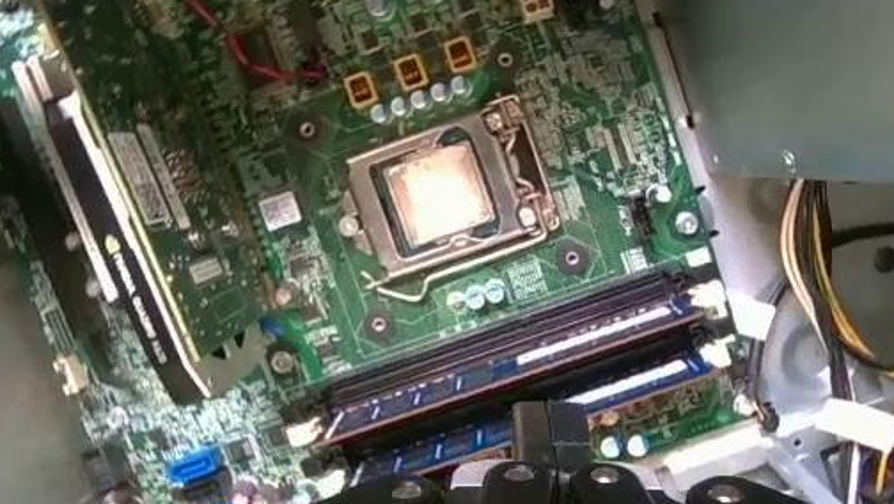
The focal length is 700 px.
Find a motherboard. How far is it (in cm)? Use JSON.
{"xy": [332, 171], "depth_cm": 25.3}
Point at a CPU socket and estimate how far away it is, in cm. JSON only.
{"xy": [453, 197], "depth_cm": 24.9}
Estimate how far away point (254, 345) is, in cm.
23.1
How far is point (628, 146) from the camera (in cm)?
25.2
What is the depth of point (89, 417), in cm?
26.3
